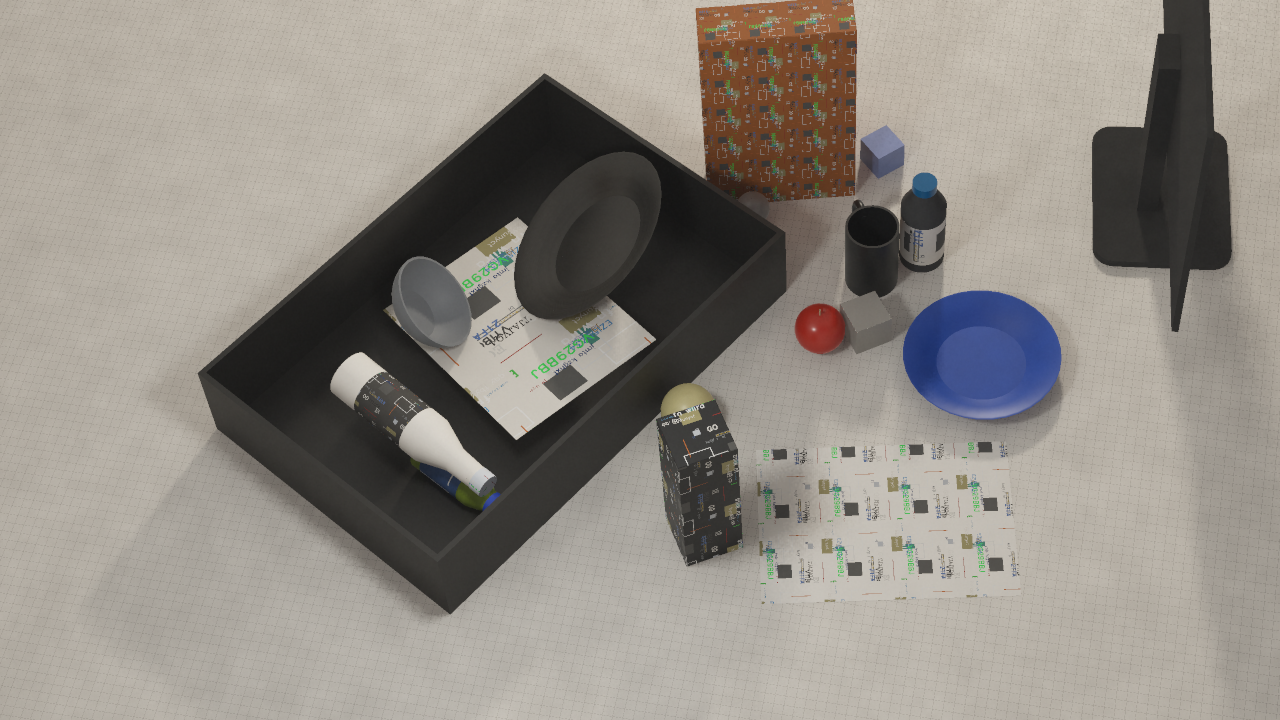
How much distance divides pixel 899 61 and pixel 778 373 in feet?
1.713

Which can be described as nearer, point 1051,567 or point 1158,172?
point 1051,567

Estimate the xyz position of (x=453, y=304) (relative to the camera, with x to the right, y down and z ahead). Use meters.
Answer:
(-0.229, -0.068, 3.228)

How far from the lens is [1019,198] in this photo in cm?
332.9

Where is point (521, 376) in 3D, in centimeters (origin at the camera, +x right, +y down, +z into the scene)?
(-14.2, 2.0, 314.3)

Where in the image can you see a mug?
(871, 249)

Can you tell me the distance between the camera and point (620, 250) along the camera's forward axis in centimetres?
317.1

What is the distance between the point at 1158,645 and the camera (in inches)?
116.45

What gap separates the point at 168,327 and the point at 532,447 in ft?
1.652

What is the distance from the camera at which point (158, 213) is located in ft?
11.152

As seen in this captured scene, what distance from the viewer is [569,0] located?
356.7cm

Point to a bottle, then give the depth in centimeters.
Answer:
(922, 225), 319.4 centimeters

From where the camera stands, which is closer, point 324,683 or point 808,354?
point 324,683

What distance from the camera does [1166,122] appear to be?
3.151 m

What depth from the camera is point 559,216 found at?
3.275 m

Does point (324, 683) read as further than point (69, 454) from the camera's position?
No

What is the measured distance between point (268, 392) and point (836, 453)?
0.700 metres

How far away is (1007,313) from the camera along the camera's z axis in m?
3.213

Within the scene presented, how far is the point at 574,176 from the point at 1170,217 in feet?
2.395
